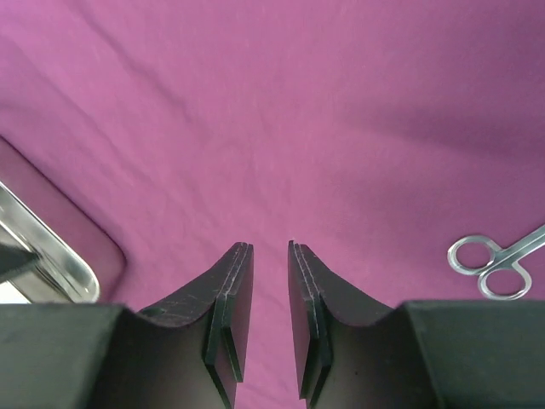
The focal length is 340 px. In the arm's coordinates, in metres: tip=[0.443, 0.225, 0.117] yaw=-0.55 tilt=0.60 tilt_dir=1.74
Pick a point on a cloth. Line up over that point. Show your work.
Cloth: at (368, 131)
Spot straight below the gripper: (327, 173)
Offset right in the image ≈ 0.024 m
Offset up in the image ≈ 0.031 m
Image right, in the arm's axes = (cos(yaw), sin(yaw)) = (cos(-0.55), sin(-0.55)) = (0.853, -0.523)
Image up, in the arm's axes = (-sin(yaw), cos(yaw)) = (0.523, 0.853)
Move = offset right · image right + offset up · image up = 0.024 · (0.853, -0.523) + 0.031 · (0.523, 0.853) = (0.037, 0.014) m
Target = tip + move = (0.443, 0.225) + (0.037, 0.014) = (0.480, 0.239) m
Length of the move = √(0.037² + 0.014²) = 0.040 m
Lined up before moving (within 0.02 m)? 0.040 ≥ 0.02, so no
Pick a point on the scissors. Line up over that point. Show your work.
Scissors: at (504, 259)
Spot straight below the gripper: (327, 173)
Offset right in the image ≈ 0.118 m
Offset up in the image ≈ -0.040 m
Image right, in the arm's axes = (cos(yaw), sin(yaw)) = (cos(-0.55), sin(-0.55)) = (0.853, -0.523)
Image up, in the arm's axes = (-sin(yaw), cos(yaw)) = (0.523, 0.853)
Move = offset right · image right + offset up · image up = 0.118 · (0.853, -0.523) + (-0.040) · (0.523, 0.853) = (0.080, -0.096) m
Target = tip + move = (0.443, 0.225) + (0.080, -0.096) = (0.523, 0.129) m
Length of the move = √(0.080² + (-0.096)²) = 0.125 m
Lined up before moving (within 0.02 m)? 0.125 ≥ 0.02, so no
